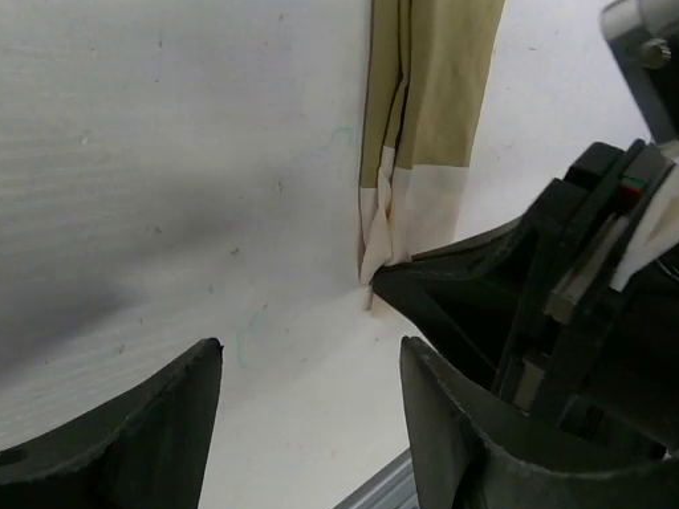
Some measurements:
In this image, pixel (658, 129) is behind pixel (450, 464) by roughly 0.028 m.
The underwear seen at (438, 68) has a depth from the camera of 0.221 m.
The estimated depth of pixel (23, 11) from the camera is 0.116 m.
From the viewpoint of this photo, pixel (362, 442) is 0.313 m away.
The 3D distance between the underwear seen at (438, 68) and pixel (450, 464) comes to 0.177 m.
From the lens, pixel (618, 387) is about 0.156 m away.
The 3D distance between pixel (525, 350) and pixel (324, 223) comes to 0.095 m.
